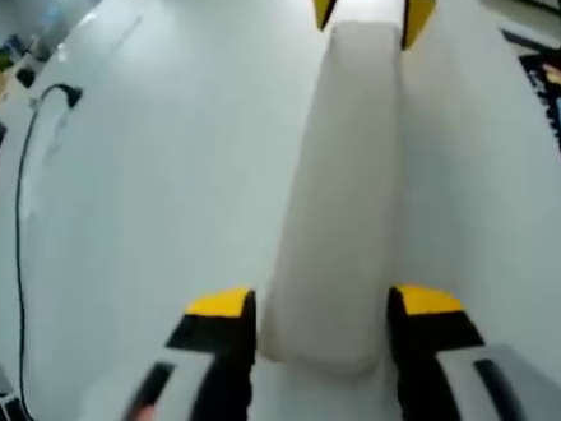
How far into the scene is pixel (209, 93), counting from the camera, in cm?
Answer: From the lens, pixel (209, 93) is about 22.4 cm away.
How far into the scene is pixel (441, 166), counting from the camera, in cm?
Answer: From the lens, pixel (441, 166) is about 15.2 cm away.
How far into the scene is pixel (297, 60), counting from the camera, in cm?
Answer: From the lens, pixel (297, 60) is about 21.4 cm away.
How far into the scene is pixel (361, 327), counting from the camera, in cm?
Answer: From the lens, pixel (361, 327) is about 9.4 cm away.
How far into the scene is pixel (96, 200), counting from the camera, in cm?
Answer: From the lens, pixel (96, 200) is about 21.7 cm away.
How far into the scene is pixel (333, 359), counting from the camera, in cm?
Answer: From the lens, pixel (333, 359) is about 9.2 cm away.
